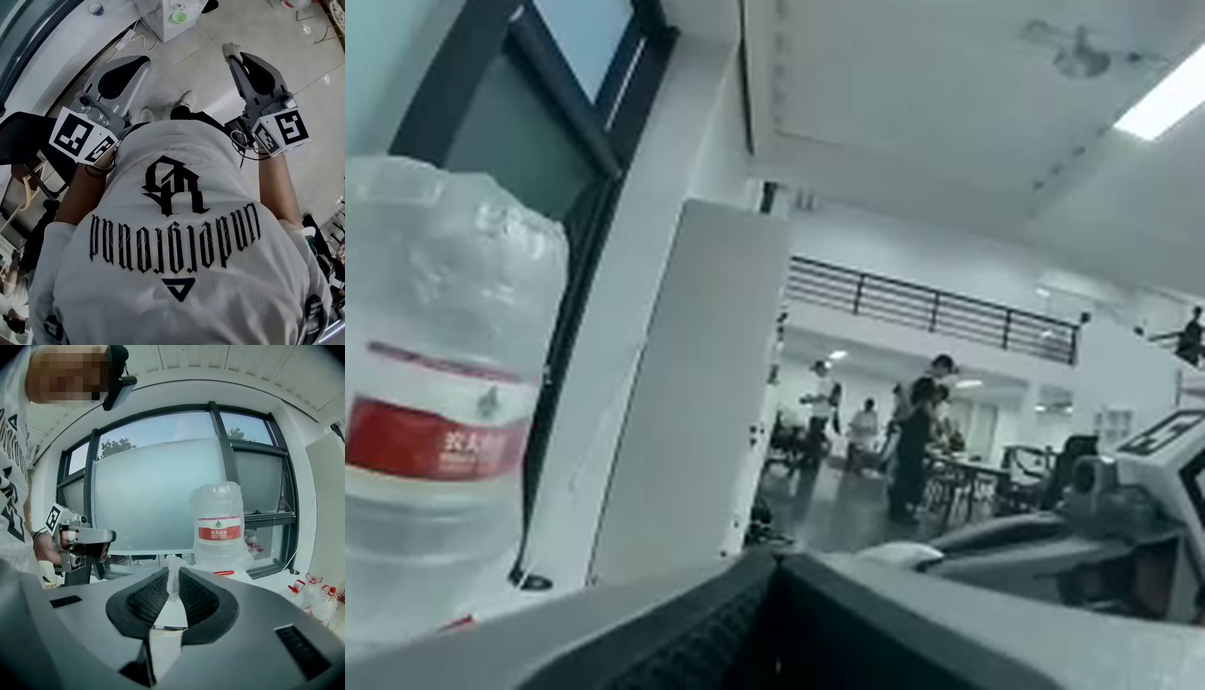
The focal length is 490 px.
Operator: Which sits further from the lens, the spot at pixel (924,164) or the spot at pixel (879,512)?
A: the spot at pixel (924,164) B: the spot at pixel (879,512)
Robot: B
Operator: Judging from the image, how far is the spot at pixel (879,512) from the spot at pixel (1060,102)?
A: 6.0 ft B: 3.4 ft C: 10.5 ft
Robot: C
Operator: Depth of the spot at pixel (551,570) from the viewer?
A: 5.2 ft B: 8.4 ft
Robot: A
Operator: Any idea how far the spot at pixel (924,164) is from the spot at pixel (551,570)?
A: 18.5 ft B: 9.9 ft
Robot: B
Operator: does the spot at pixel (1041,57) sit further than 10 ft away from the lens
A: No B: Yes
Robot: A
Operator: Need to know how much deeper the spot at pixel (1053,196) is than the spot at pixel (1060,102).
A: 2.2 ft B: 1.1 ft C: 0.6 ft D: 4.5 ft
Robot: A
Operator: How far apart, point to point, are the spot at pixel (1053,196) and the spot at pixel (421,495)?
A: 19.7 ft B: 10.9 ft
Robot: B
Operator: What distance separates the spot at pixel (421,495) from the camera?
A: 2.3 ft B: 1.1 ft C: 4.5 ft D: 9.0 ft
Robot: B
